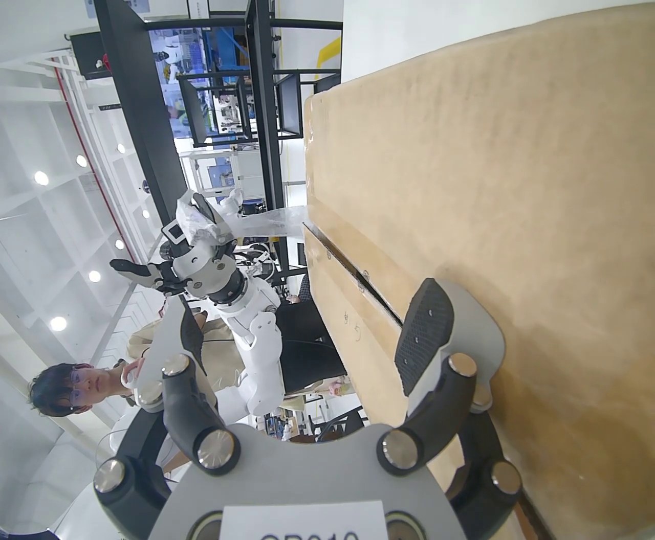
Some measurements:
Operator: I want to know how far the cardboard at [512, 179] is from the camera. Use mm.
Robot: 63
Operator: depth from camera for the spot at [382, 220]
Use mm.
Robot: 134
Operator: If I'm looking through this camera, how far away is the spot at [138, 491]? Use mm.
Robot: 53
Operator: The spot at [505, 362] — depth? Use mm.
Robot: 75
Operator: At what distance from the camera does the spot at [345, 61] appear? Use mm.
Robot: 495
Operator: In this picture, how far from the camera is the spot at [515, 291]? Use mm.
Robot: 68
